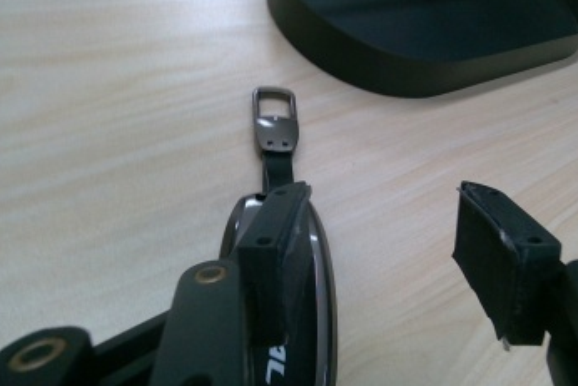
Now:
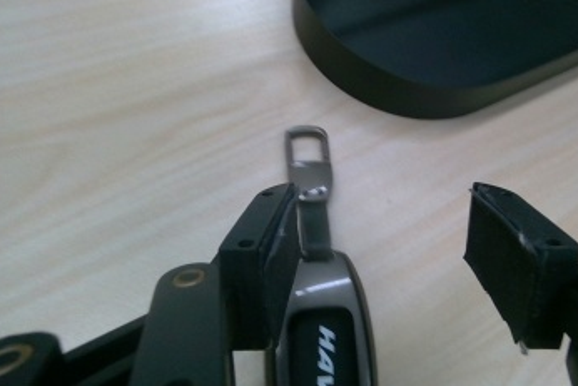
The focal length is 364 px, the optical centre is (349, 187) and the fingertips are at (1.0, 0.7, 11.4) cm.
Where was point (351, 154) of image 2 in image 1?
[318, 118]
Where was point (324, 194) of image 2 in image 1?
[289, 147]
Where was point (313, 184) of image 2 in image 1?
[278, 138]
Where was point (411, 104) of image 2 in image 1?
[378, 77]
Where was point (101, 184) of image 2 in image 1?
[49, 120]
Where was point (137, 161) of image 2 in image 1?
[93, 103]
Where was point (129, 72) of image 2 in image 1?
[93, 23]
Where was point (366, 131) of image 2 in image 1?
[333, 100]
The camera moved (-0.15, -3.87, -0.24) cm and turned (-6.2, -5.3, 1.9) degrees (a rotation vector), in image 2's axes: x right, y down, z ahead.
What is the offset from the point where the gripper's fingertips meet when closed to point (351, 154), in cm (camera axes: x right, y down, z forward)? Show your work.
Same point in image 1: (318, 118)
Lens distortion: small
Without the rotation = (318, 118) rotated by (6.2, 5.3, -1.9) degrees = (348, 77)
Disparity in y = 77 − 154 = -77 px
Pixels from centre = 77 − 187 = -110 px
Depth = (focal length × move down − pixels from centre × move ahead) ÷ disparity = (364 × (-3.87) − (-110) × (-0.24)) ÷ (-77) = (-1408.68 − 26.4) ÷ (-77) = -1435.08 ÷ (-77) = 18.6 cm
Right of the camera = (x − centre x) × depth ÷ focal length = (351 − 349) × 18.6 ÷ 364 = 0.1 cm
Down from the camera = (y − centre y) × depth ÷ focal length = (154 − 187) × 18.6 ÷ 364 = -1.7 cm
From the fingertips = (right, down, depth) − fingertips = (0.1, -1.7, 18.6) − (1.0, 0.7, 11.4) = (-0.9, -2.4, 7.2) cm
Between the fingers? no
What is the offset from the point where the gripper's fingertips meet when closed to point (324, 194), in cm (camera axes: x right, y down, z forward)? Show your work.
Same point in image 1: (289, 147)
Lens distortion: small
Without the rotation = (289, 147) rotated by (6.2, 5.3, -1.9) degrees = (320, 109)
Disparity in y = 109 − 194 = -85 px
Pixels from centre = 109 − 187 = -78 px
Depth = (focal length × move down − pixels from centre × move ahead) ÷ disparity = (364 × (-3.87) − (-78) × (-0.24)) ÷ (-85) = (-1408.68 − 18.72) ÷ (-85) = -1427.4 ÷ (-85) = 16.8 cm
Right of the camera = (x − centre x) × depth ÷ focal length = (324 − 349) × 16.8 ÷ 364 = -1.2 cm
Down from the camera = (y − centre y) × depth ÷ focal length = (194 − 187) × 16.8 ÷ 364 = 0.3 cm
From the fingertips = (right, down, depth) − fingertips = (-1.2, 0.3, 16.8) − (1.0, 0.7, 11.4) = (-2.2, -0.4, 5.4) cm
Between the fingers? no
